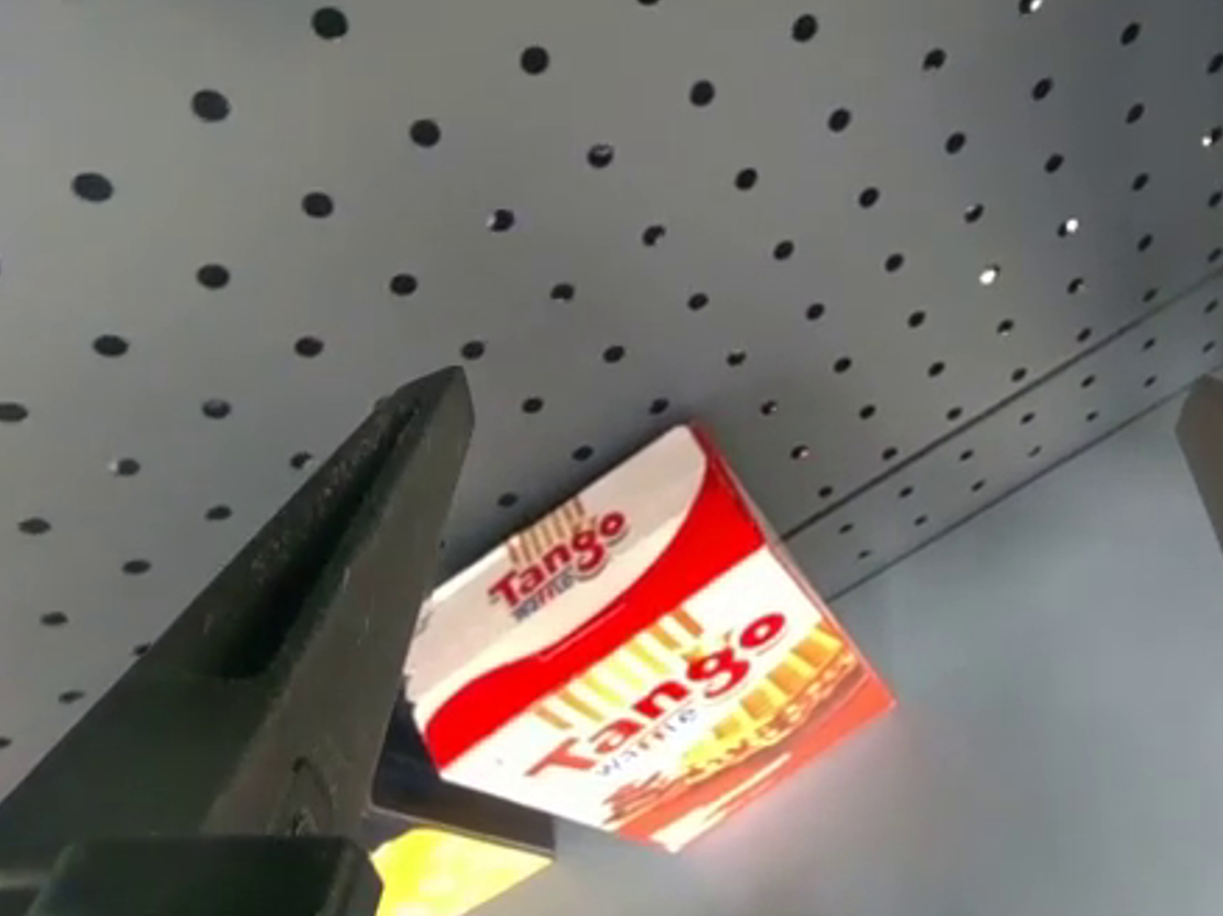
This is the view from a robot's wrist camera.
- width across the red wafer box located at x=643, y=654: 100 millimeters.
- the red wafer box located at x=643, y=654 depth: 229 millimeters.
